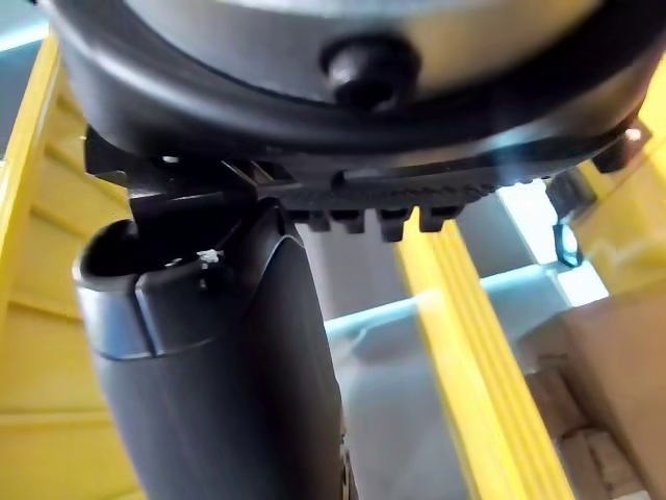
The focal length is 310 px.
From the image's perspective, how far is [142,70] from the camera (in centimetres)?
5.4

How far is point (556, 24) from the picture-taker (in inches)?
1.88

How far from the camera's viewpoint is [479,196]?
0.085 metres

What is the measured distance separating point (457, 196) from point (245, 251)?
5.7 centimetres

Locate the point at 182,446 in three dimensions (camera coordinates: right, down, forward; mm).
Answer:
(-30, 37, 61)

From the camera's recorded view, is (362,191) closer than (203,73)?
No

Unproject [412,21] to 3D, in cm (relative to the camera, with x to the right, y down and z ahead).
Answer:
(1.1, -3.4, 4.6)

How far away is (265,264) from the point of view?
0.220ft

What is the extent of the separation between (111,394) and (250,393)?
2.7 cm

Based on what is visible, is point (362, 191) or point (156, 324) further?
point (362, 191)

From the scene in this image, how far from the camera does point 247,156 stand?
2.51 inches

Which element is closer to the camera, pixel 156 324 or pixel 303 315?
pixel 156 324

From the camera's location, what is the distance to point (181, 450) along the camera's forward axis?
61 mm

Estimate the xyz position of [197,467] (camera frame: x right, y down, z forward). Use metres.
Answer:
(-0.028, 0.042, 0.062)

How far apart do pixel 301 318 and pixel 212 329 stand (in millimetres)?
26

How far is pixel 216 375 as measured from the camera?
0.190ft

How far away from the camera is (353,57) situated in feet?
0.167

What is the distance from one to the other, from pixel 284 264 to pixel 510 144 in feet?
0.174

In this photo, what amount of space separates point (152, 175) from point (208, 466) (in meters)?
0.061

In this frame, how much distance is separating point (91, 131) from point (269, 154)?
45 millimetres

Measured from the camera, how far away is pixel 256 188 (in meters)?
0.074
